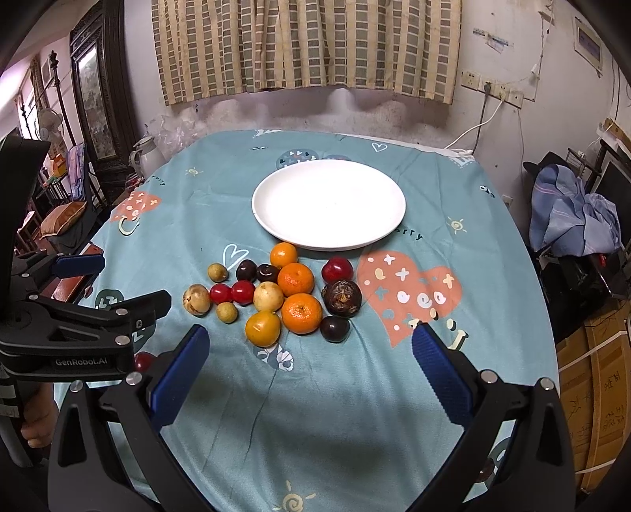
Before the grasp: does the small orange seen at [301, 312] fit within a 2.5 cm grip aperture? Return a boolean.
false
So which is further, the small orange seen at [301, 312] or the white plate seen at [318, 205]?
white plate
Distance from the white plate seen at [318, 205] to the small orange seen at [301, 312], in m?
0.225
